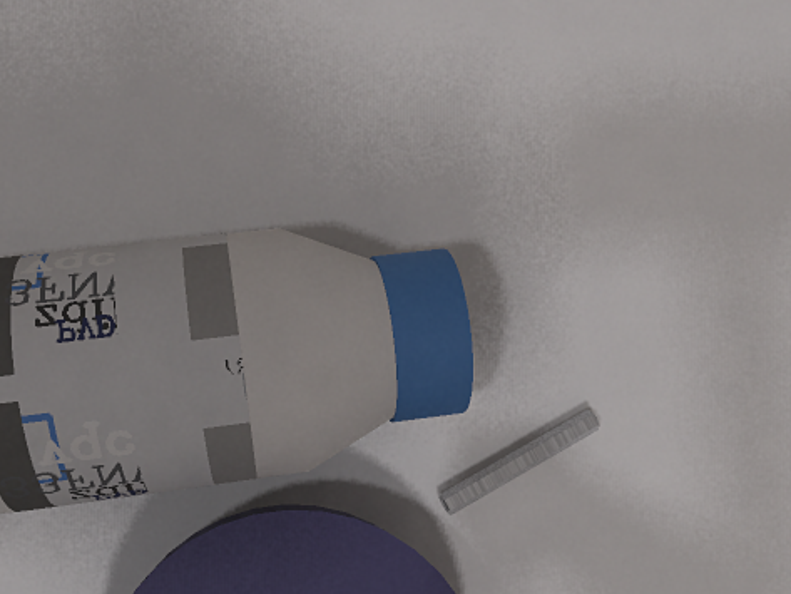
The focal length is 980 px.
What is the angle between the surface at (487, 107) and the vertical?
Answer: about 90 deg
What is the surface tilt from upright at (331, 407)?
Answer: about 47 deg
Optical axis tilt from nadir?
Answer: about 12 deg
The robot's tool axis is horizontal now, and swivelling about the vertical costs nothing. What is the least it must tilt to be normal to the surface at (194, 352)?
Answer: about 89 deg
